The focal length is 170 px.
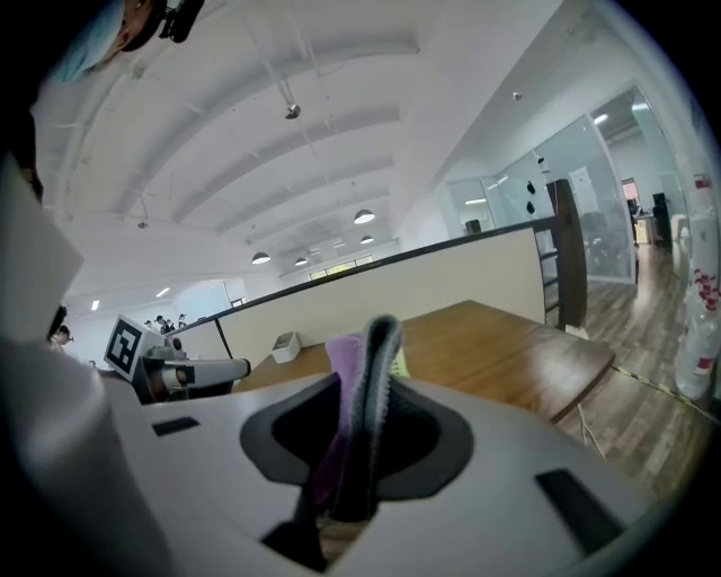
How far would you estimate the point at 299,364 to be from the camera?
1.931 ft

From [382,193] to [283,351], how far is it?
5272 millimetres

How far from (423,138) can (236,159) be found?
3.382 m

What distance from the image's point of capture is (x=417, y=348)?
46.9 centimetres

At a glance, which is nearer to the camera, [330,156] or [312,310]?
[312,310]

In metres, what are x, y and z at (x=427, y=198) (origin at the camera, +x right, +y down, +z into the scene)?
(1.403, -1.982, 3.341)

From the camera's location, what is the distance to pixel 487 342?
1.213 ft

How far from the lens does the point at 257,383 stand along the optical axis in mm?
499

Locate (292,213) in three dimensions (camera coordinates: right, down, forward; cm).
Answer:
(-203.9, -216.5, 441.4)

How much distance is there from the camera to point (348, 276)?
0.721 meters

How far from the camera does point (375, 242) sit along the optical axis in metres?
5.920

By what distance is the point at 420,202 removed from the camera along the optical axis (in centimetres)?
362.4

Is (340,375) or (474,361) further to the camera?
(474,361)

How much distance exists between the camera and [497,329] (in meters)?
0.401

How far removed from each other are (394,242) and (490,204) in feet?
10.923

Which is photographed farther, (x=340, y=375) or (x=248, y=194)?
(x=248, y=194)

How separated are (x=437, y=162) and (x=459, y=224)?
139.3 cm

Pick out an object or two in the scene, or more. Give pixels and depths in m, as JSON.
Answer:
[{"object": "cloth", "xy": [350, 384], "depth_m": 0.083}]
